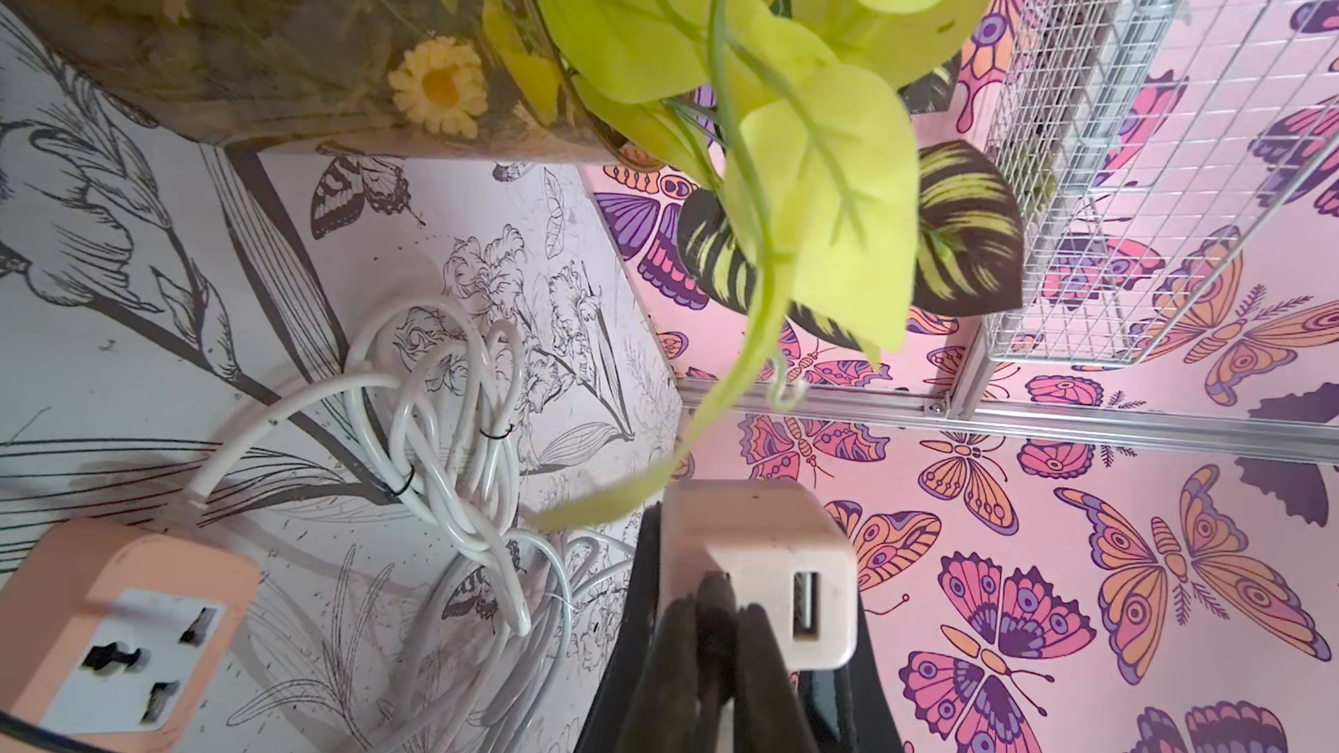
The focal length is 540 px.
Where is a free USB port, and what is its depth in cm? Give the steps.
Location: (801, 605)
Edges: (806, 638), (807, 572)
Size in pixels = √((807 - 806)² + (638 - 572)²) = 66 px
True size ≈ 1.3 cm
Distance from the camera = focal length × true size / size in pixels = 540 × 1.3 / 66 = 10.6 cm
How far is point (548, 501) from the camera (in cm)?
44.2
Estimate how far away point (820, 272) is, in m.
0.092
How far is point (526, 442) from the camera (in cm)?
40.7
